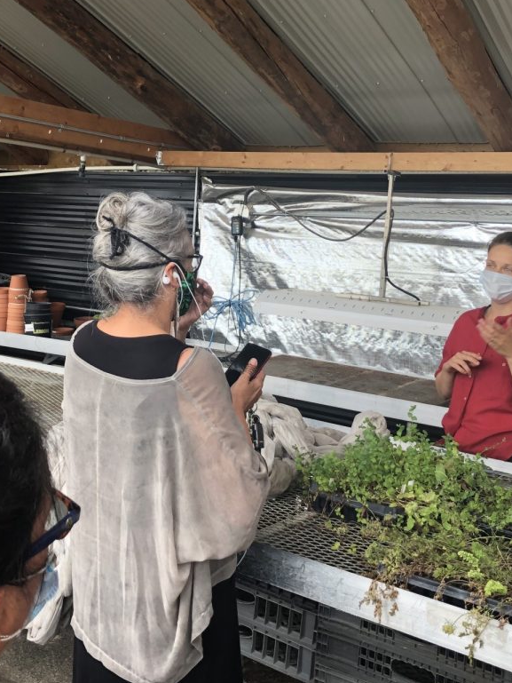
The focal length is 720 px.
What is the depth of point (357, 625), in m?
1.835
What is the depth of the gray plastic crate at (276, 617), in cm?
199.3
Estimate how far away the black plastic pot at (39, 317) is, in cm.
547.7
